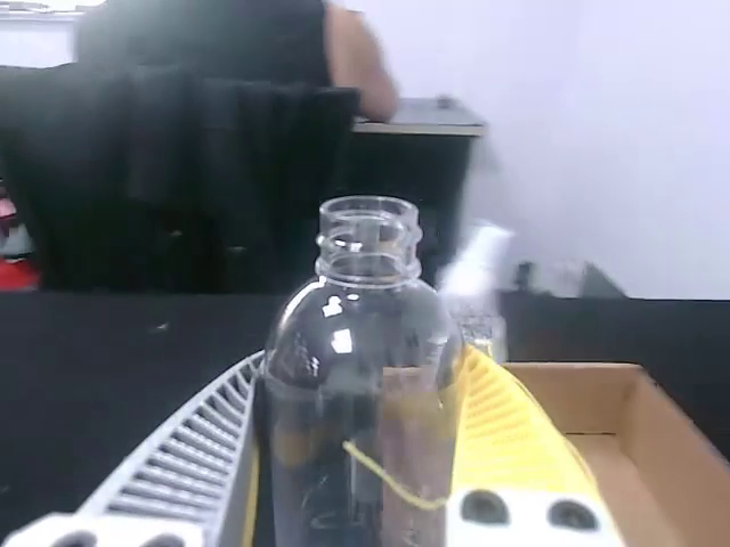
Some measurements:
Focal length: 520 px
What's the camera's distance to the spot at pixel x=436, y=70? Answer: 166.3 centimeters
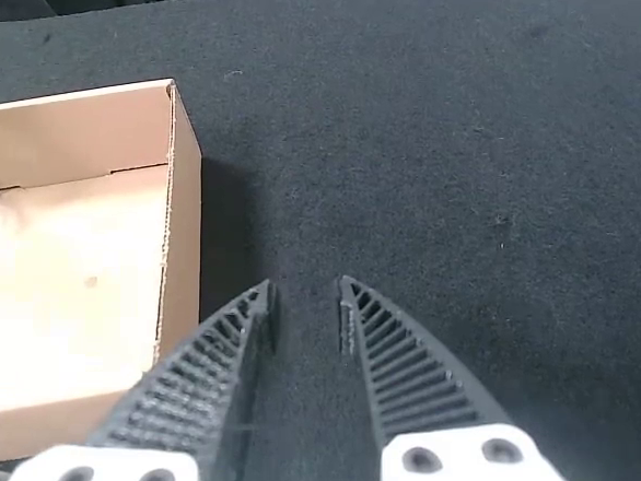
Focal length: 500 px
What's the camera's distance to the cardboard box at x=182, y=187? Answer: 22.6 centimeters
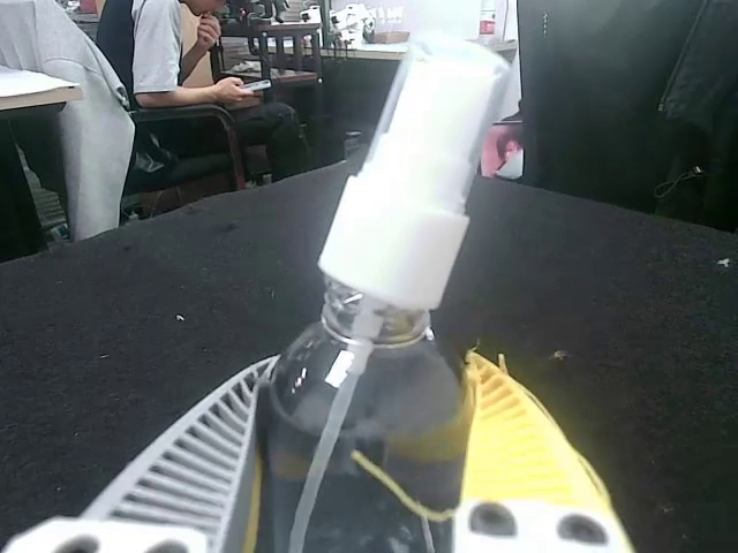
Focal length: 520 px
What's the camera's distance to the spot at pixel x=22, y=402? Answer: 23.0 centimeters
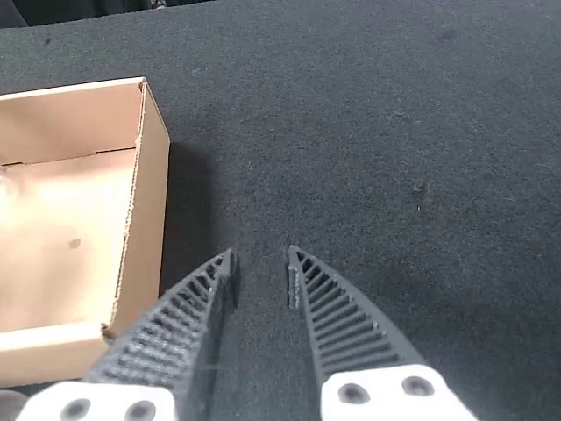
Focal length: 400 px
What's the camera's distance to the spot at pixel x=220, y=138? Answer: 27.8 centimeters
